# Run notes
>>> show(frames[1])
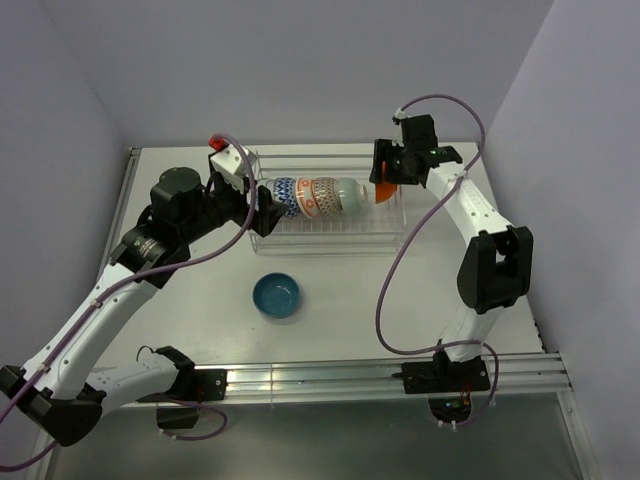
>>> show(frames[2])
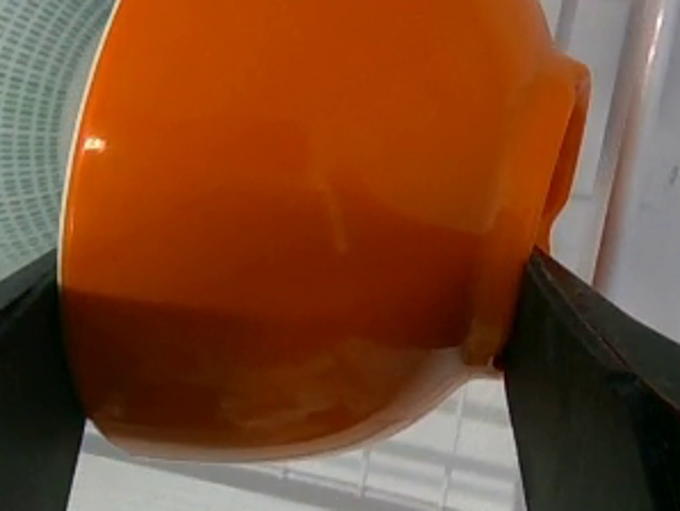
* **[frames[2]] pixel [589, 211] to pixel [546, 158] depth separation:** 177 millimeters.
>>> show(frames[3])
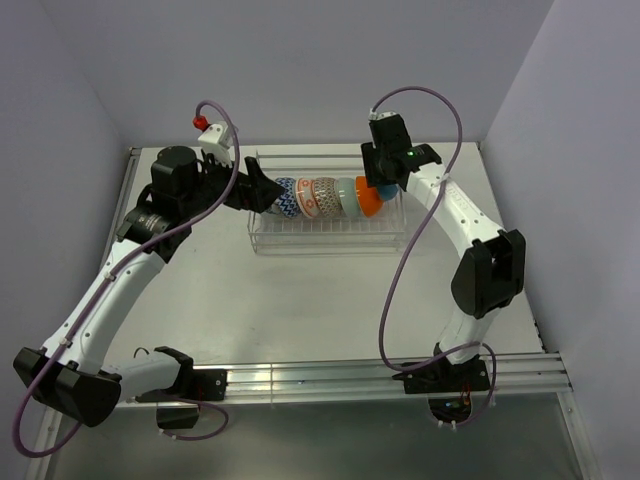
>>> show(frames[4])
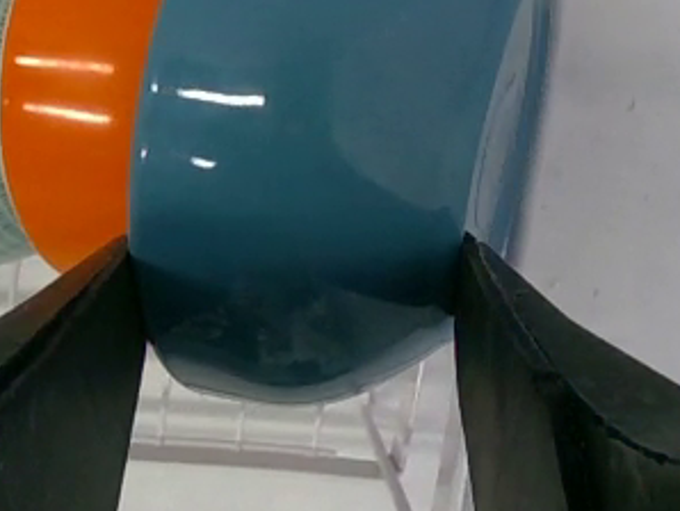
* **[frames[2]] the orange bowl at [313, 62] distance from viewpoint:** 113 millimeters.
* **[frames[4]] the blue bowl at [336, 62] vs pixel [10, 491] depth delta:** 33 millimeters.
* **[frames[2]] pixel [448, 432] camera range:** 337 millimeters.
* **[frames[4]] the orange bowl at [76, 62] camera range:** 187 millimeters.
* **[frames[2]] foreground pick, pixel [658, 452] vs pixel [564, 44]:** Pixel [658, 452].
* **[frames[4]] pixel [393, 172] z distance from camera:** 129 millimeters.
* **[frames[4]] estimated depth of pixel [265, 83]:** 121 millimeters.
